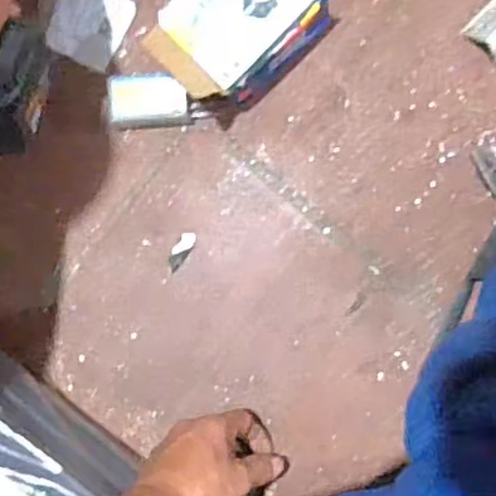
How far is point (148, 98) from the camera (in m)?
0.65
